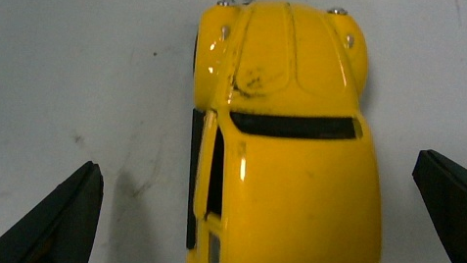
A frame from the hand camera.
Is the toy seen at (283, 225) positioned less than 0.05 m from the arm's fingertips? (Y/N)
Y
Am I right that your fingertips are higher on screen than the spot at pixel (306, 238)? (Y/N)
Y
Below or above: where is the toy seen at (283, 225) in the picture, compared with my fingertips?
below
